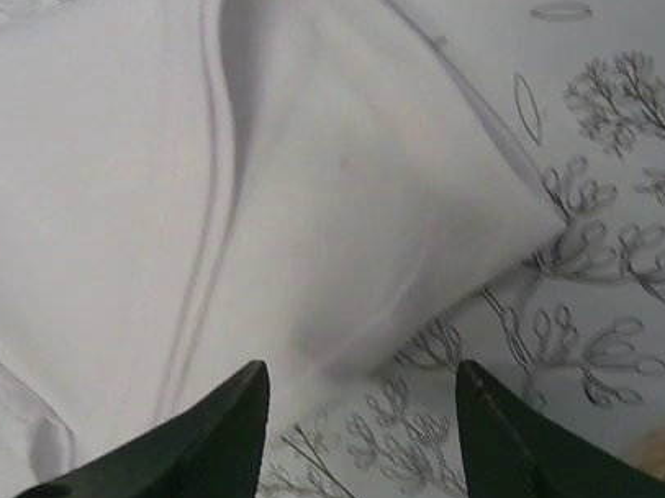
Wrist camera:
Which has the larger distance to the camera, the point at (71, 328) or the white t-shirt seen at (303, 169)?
The point at (71, 328).
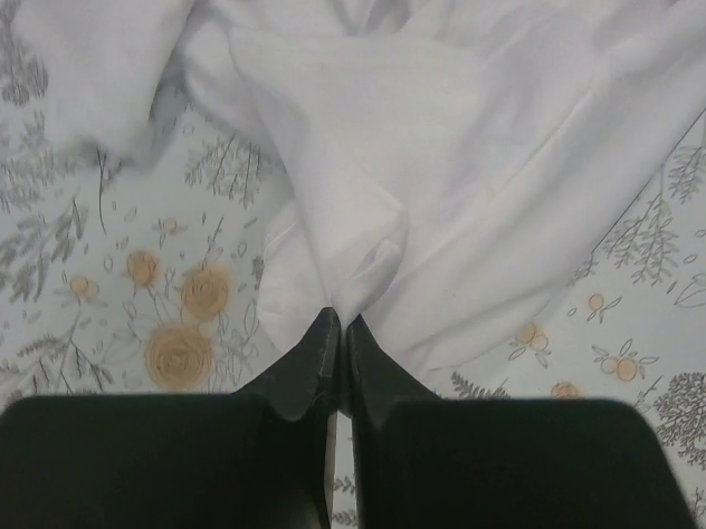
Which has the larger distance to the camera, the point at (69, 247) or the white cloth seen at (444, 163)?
The point at (69, 247).
